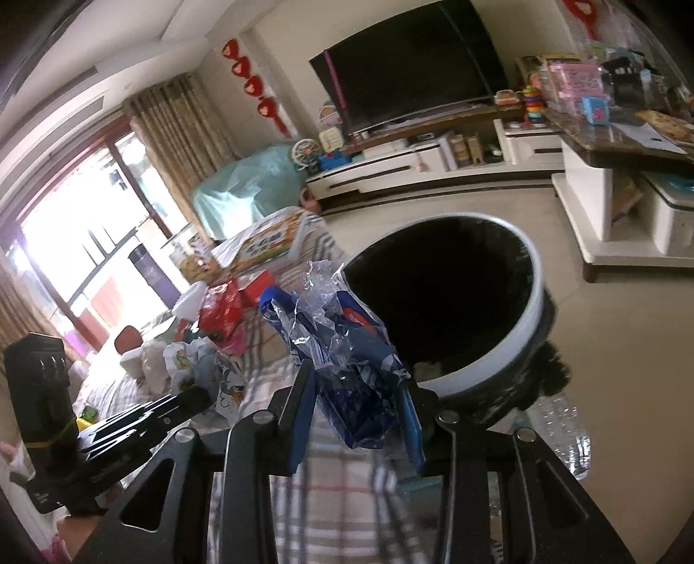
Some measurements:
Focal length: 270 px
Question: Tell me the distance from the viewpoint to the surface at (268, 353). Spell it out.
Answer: Eleven inches.

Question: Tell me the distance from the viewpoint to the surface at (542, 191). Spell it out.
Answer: Forty-four inches.

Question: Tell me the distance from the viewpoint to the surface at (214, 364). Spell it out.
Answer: Seven inches.

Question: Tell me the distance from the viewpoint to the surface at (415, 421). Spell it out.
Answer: Three inches.

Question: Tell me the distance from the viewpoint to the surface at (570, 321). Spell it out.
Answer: Twenty-four inches.

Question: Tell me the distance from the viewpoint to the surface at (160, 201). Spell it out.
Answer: Eighty-six inches.

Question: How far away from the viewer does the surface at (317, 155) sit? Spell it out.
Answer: Seventy-nine inches.

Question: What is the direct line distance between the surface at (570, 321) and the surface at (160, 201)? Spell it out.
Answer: One hundred thirty-one inches.

